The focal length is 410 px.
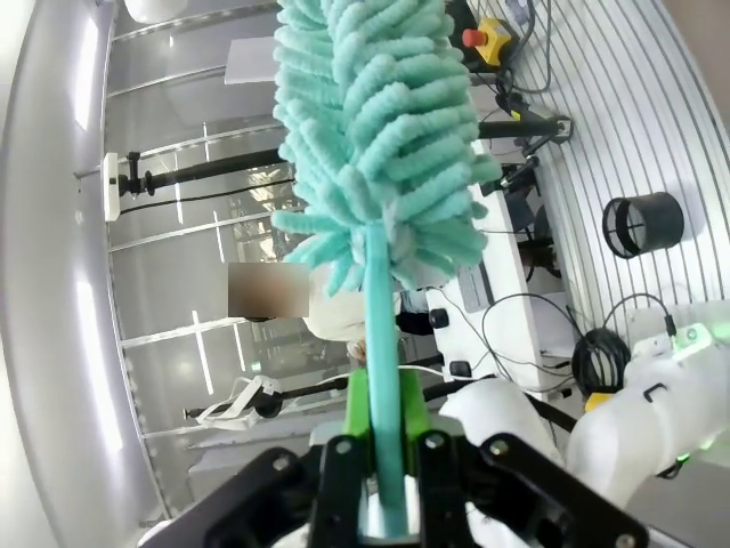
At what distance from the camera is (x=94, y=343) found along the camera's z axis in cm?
217.4

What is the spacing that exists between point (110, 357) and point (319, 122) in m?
2.822

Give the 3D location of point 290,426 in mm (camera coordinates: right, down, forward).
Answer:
(-474, 910, 2461)

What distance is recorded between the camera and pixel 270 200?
2639 mm

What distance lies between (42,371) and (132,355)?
773mm

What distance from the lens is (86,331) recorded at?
6.906 feet

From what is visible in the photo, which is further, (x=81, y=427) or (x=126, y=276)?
(x=126, y=276)

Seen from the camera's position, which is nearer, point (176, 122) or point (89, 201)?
point (89, 201)

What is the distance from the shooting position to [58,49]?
6.021 ft

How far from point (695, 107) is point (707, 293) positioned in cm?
23.9

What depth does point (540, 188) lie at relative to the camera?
73.8 cm

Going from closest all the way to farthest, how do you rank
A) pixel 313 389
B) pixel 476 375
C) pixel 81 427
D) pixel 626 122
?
pixel 626 122, pixel 476 375, pixel 313 389, pixel 81 427

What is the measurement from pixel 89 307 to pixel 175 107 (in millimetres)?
1513

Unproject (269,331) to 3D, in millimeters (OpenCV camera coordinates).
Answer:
(-602, 310, 2529)

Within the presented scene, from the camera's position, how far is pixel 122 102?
2.461 meters

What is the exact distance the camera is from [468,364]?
1.000m

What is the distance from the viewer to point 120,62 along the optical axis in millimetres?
2453

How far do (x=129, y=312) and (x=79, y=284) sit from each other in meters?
0.397

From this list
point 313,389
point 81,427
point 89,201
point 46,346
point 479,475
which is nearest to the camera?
point 479,475

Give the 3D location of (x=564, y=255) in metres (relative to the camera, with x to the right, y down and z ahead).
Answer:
(0.375, -0.052, 0.709)

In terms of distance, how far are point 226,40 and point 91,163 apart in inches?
54.52

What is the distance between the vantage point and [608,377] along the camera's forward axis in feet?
2.000
